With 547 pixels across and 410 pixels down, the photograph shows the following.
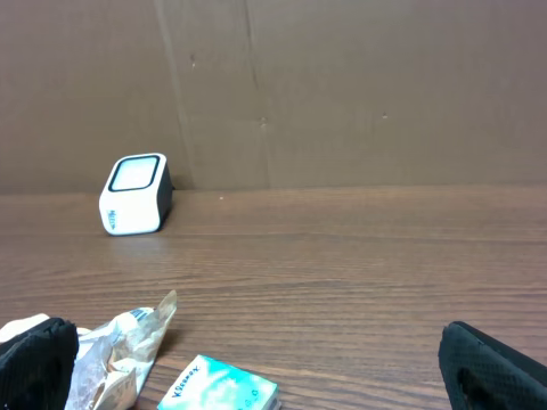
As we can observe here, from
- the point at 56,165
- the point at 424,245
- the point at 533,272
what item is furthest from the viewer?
the point at 56,165

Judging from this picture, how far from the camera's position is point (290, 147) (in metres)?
0.62

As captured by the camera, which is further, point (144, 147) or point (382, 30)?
point (144, 147)

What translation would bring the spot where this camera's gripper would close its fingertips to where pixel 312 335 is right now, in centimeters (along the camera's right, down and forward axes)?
(3.8, 8.4, 24.3)

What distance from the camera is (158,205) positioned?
1.807ft

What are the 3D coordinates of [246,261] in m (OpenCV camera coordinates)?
(-0.033, 0.070, 0.458)

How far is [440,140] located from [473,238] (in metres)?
0.18

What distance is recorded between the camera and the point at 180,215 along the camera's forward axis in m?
0.60

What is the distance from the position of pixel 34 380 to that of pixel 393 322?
31.6 centimetres

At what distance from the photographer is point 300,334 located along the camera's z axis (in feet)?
1.11

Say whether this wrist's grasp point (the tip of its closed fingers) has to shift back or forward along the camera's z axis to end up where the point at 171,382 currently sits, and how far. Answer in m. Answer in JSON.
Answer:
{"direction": "forward", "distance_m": 0.213}

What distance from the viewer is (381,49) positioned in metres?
0.52

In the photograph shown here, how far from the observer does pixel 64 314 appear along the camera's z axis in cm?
40.2

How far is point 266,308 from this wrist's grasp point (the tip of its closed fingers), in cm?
29.0

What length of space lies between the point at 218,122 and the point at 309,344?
1.370 feet

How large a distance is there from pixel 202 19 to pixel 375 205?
383mm

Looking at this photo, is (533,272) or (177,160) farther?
(177,160)

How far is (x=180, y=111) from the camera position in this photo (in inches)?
24.91

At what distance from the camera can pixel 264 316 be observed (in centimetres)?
36.6

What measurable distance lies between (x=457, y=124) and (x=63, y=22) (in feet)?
2.15

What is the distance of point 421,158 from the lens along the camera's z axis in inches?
22.79

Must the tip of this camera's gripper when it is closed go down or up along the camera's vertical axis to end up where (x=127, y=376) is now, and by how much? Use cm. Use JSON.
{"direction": "down", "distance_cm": 10.1}

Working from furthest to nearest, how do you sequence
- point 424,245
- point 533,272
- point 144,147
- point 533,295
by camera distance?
point 144,147, point 424,245, point 533,272, point 533,295

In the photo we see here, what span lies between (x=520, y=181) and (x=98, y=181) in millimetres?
754

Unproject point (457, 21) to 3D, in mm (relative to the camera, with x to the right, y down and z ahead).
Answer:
(241, -241, 485)

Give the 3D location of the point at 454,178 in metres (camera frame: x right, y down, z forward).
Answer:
(0.281, -0.042, 0.580)
